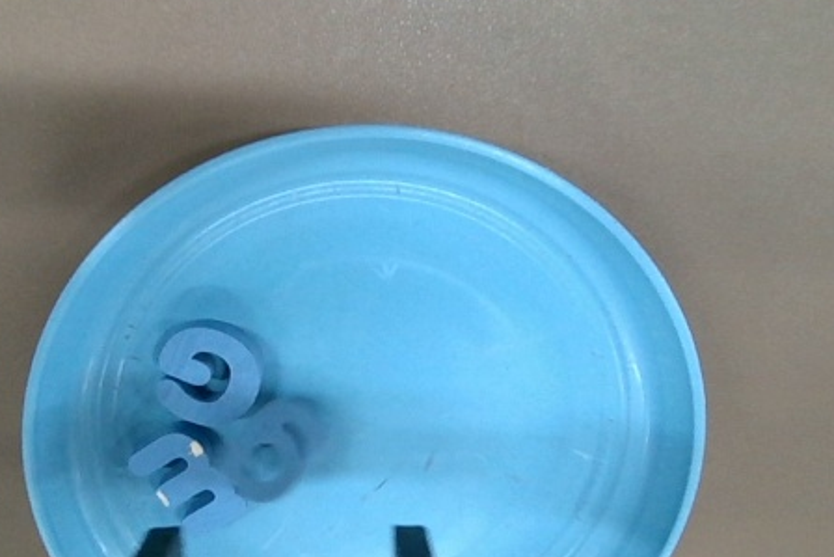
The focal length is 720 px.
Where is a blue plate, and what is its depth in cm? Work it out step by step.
Position in the image: (475, 341)
Edges: (47, 547), (664, 285)
Size in the image = √((664 - 47)² + (547 - 285)²) = 670 px
Physical size ≈ 19.2 cm
Depth = focal length × physical size / size in the image = 720 × 19.2 / 670 = 20.6 cm
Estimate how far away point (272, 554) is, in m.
0.238
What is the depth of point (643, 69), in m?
0.199
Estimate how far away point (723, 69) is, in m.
0.200
